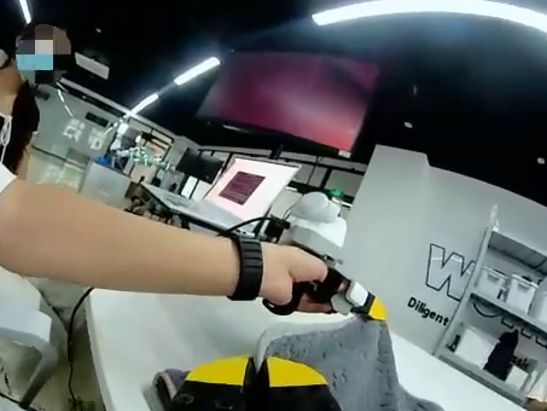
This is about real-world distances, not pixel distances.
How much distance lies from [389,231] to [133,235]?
117.32 inches

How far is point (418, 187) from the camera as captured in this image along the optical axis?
107.47 inches

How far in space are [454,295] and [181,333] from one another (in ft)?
9.20

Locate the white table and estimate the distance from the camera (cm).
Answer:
(144, 337), 21.6 cm

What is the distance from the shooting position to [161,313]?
0.940 ft

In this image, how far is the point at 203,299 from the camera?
0.41m

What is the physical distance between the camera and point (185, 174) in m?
3.11

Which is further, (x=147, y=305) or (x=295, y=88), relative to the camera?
(x=295, y=88)

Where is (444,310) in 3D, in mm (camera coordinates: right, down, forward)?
(1828, 993, 2063)

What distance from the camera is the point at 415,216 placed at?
263.8 cm

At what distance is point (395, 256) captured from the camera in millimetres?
2625

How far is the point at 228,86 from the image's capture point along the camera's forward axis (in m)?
0.88

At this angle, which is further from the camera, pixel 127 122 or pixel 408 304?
pixel 127 122

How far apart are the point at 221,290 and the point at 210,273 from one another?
0.02m

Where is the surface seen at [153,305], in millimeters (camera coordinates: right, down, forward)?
(-160, 132, 298)

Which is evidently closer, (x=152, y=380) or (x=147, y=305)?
(x=152, y=380)

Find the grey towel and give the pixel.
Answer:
(362,369)

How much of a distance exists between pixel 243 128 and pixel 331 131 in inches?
11.35

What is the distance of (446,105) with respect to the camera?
2.05 metres
